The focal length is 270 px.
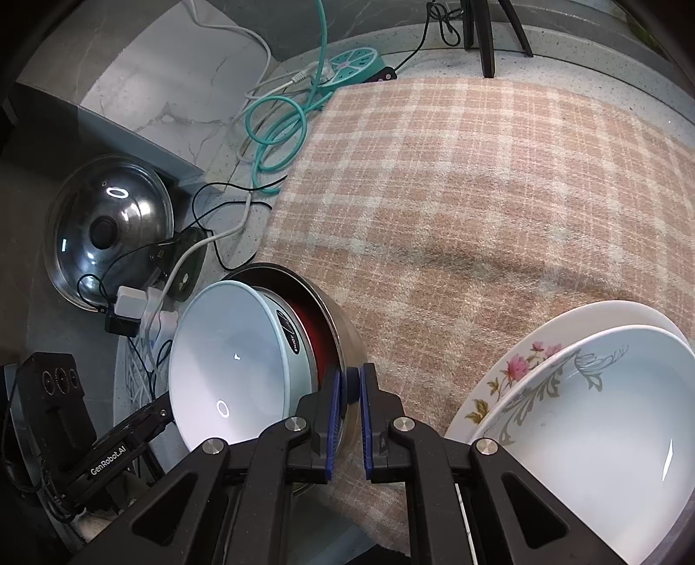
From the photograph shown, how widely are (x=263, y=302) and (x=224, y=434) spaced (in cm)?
8.4

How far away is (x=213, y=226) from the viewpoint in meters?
0.387

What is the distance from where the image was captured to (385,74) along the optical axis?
266mm

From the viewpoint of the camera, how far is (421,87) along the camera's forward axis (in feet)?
0.691

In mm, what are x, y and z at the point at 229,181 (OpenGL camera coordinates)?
(-207, 210, -400)

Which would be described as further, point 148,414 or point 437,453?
point 148,414

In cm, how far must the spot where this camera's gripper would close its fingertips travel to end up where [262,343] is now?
5.0

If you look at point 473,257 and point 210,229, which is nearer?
point 473,257

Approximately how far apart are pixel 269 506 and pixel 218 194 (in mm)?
481

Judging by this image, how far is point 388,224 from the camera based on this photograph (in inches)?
7.76

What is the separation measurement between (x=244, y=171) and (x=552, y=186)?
422 mm

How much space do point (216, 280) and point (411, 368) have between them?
0.981 feet

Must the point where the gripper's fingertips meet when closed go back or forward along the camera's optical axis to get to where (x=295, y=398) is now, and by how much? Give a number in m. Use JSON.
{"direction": "back", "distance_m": 0.019}

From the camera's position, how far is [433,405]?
0.158 metres

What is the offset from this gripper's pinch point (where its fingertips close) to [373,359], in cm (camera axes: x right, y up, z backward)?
(1.6, -0.3, -5.5)

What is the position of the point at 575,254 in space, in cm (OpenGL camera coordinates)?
(14.6, 3.1, -12.5)

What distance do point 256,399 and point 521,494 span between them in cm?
13.1

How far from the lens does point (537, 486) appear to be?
43mm

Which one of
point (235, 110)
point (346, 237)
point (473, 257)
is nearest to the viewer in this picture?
point (473, 257)

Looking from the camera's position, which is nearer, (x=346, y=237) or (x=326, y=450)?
(x=326, y=450)

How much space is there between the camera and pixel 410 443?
0.228 feet

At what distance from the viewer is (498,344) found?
146 millimetres

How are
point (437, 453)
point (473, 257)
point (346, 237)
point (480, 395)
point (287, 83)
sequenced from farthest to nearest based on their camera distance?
point (287, 83) > point (346, 237) > point (473, 257) > point (480, 395) > point (437, 453)

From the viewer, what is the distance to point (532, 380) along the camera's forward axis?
90 millimetres

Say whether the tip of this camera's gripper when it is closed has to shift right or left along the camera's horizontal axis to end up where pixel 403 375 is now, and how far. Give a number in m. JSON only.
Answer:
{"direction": "right", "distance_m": 0.035}

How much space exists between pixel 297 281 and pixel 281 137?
0.308 m

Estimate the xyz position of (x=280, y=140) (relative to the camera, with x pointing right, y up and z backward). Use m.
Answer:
(-0.101, 0.237, -0.334)
